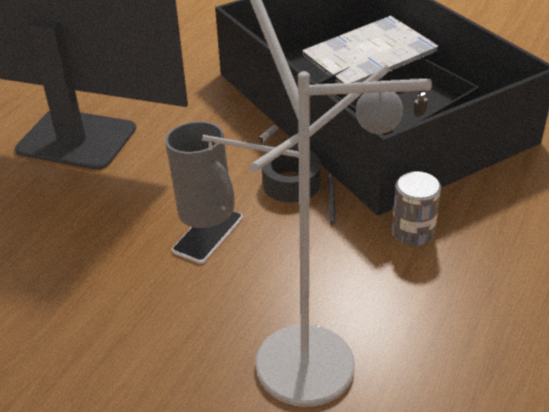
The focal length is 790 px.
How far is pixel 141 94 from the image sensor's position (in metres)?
1.52

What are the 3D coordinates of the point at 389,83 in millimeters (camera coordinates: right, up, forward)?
(115, 123, 802)

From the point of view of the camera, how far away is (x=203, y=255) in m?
1.37

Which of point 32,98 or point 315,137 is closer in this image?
point 315,137

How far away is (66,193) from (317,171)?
48.8 cm

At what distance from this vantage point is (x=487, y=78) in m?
1.65

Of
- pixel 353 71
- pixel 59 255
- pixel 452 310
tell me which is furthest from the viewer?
pixel 353 71

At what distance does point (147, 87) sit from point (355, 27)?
682 millimetres

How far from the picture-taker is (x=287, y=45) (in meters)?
1.89

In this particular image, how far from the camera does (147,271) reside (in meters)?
1.35

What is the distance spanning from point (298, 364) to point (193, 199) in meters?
0.35

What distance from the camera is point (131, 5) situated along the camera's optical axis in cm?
139.7

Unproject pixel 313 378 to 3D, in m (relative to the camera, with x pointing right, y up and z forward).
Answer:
(0.057, -0.251, 1.158)

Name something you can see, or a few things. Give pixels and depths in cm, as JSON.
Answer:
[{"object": "book", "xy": [369, 50], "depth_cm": 171.7}, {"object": "can", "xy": [415, 208], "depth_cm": 132.7}, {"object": "monitor", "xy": [65, 43], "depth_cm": 149.8}, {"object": "mug", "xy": [199, 175], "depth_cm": 94.1}]

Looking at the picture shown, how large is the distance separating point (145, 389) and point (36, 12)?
0.75m

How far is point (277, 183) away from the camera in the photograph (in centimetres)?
146.1

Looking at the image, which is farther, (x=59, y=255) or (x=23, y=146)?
(x=23, y=146)

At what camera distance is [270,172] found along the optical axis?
147.6cm
